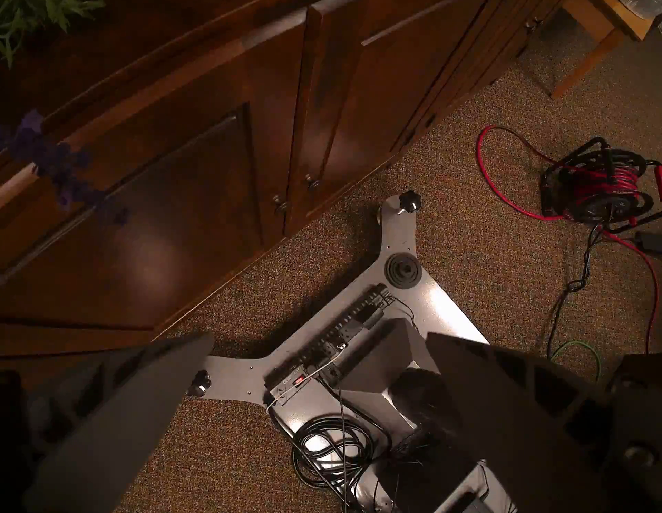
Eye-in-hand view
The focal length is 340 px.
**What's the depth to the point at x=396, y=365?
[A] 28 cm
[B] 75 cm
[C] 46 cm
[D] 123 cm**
B

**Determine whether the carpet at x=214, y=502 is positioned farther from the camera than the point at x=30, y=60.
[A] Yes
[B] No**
A

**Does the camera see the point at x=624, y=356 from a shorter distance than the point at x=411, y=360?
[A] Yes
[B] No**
B

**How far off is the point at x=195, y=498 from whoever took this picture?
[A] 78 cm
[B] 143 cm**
A

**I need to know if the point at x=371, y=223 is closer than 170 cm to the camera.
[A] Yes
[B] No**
A

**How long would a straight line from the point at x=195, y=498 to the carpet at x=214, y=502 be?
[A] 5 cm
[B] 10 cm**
A

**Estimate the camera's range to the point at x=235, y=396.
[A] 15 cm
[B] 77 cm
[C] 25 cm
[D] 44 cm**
B

